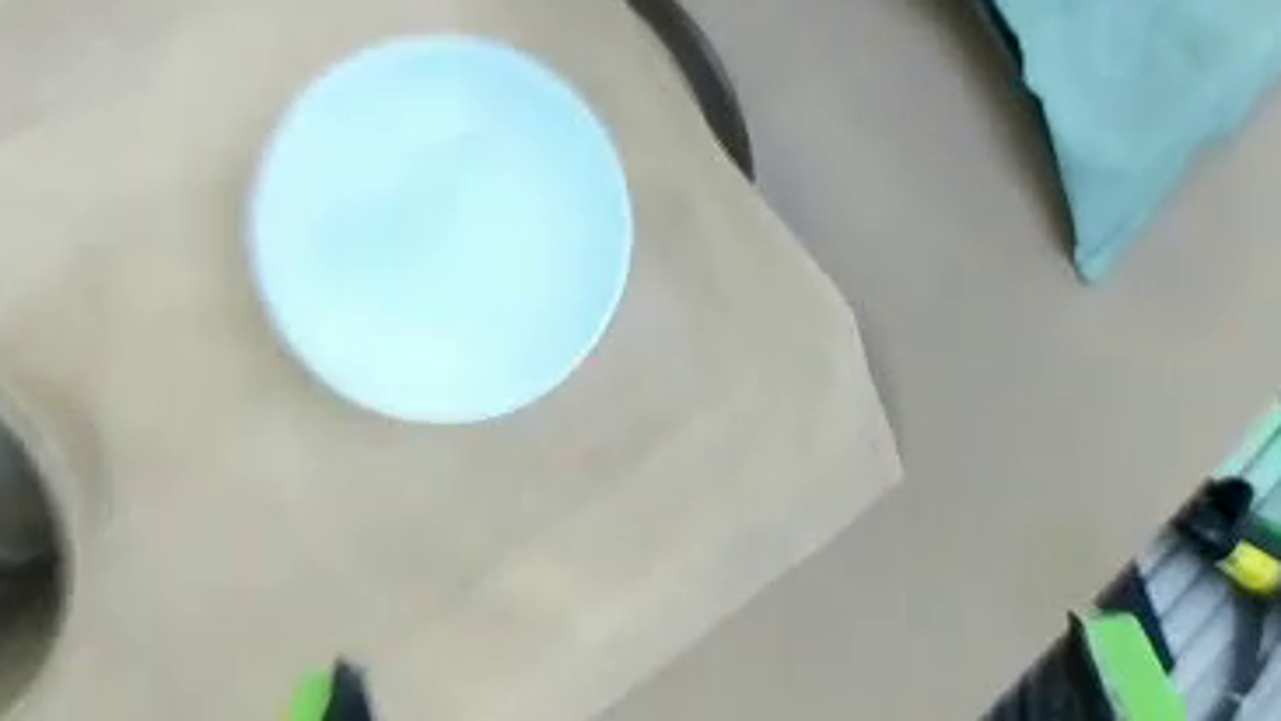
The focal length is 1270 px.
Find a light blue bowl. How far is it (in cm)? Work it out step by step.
Position in the image: (442, 201)
Endpoints: (441, 36), (441, 421)
Size in the image = 421 − 36 = 385 px
True size ≈ 11.4 cm
Distance = focal length × true size / size in the image = 1270 × 11.4 / 385 = 37.6 cm
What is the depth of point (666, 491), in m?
0.44
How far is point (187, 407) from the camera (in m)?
0.37
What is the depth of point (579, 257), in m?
0.38
